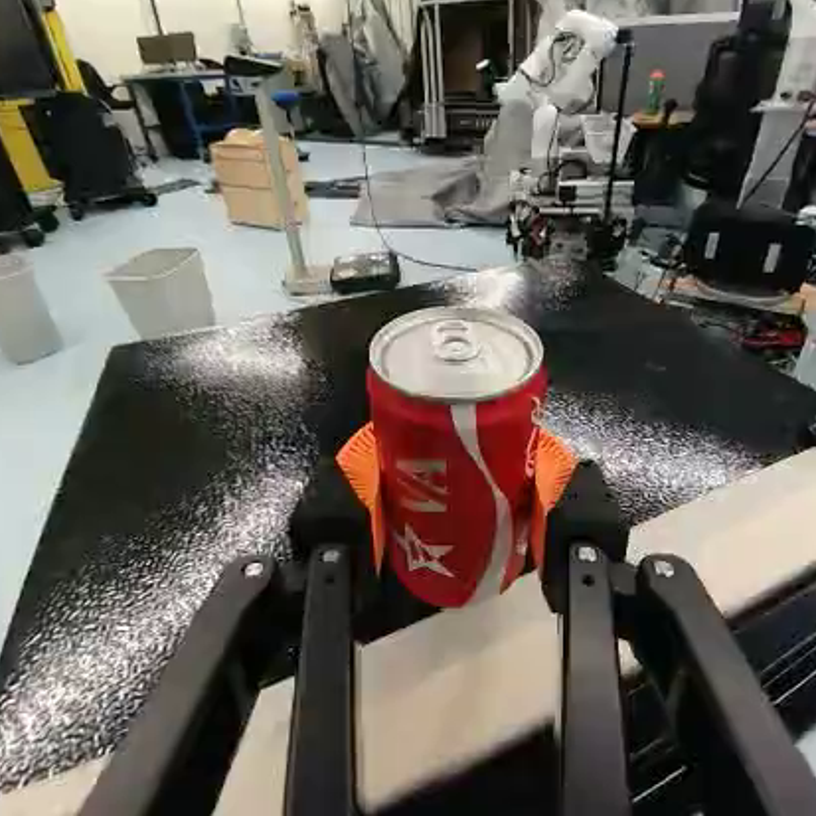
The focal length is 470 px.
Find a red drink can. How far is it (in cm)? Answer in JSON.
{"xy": [441, 528], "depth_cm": 15.8}
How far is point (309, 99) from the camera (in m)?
7.113
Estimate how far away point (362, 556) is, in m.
0.130
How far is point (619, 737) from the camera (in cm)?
8.5
